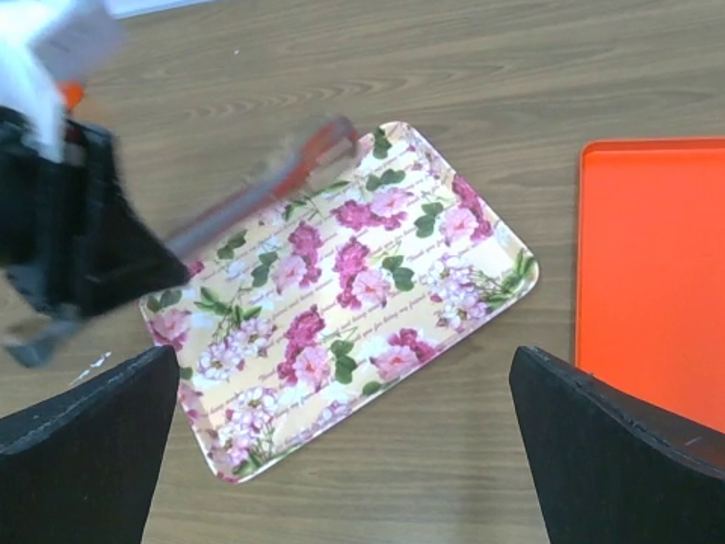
- Compute the depth of the point at [450, 144] in camera coordinates. Answer in a sentence.
- The point at [450, 144] lies at roughly 543mm from the camera.
- what depth is the point at [308, 227] at
Answer in a sentence.
- The point at [308, 227] has a depth from the camera of 533mm.
- Which is the more faraway one, the point at [85, 452] or the point at [511, 543]? Answer in a sentence.
- Of the point at [85, 452] and the point at [511, 543], the more remote from the camera is the point at [511, 543].
